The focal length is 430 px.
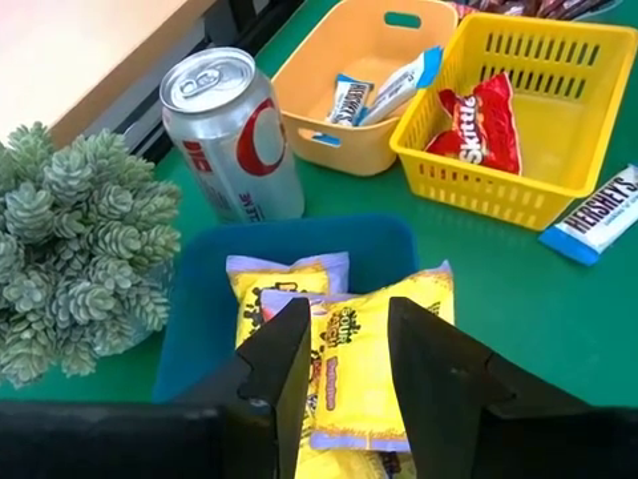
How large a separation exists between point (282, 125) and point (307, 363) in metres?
0.187

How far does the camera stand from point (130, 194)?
22.0 cm

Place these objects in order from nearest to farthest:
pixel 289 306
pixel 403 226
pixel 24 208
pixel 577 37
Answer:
pixel 289 306 → pixel 24 208 → pixel 403 226 → pixel 577 37

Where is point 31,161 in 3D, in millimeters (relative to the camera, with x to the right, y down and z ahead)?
(-141, -38, 200)

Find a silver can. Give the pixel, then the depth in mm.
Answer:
(230, 133), 222 mm

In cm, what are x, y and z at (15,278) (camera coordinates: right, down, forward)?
(-13.2, 1.7, 17.7)

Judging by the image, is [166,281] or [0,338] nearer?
[0,338]

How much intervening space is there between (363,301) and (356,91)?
0.215 metres

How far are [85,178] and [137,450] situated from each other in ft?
0.627

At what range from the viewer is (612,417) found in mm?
37

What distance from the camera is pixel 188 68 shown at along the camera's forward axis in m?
0.238

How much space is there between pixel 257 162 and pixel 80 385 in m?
0.188

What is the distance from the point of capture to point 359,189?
32.8cm

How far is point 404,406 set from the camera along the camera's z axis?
9.1 centimetres

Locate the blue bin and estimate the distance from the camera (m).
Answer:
(197, 288), 0.238 m

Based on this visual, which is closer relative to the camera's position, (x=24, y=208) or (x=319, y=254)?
(x=24, y=208)

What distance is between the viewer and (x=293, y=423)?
0.075m

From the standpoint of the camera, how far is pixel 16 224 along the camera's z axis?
0.597 feet

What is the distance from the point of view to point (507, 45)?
0.332 m
